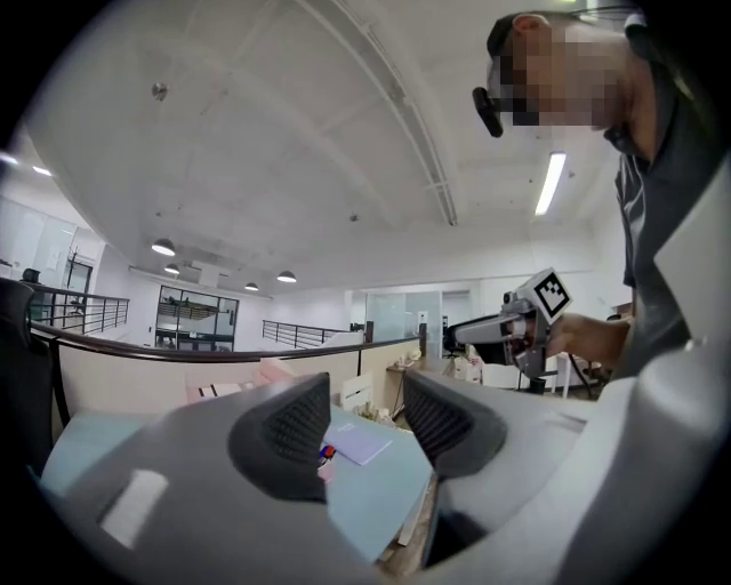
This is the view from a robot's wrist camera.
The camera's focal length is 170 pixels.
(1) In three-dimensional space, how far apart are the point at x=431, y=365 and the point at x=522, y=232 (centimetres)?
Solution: 307.3 centimetres
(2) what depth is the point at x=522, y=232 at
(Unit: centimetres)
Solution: 259.2 centimetres
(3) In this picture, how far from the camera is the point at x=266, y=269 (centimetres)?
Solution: 598.2 centimetres
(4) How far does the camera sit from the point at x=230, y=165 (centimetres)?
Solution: 211.3 centimetres
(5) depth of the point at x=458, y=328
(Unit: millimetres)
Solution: 239 millimetres
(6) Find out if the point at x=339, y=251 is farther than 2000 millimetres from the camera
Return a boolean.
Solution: true
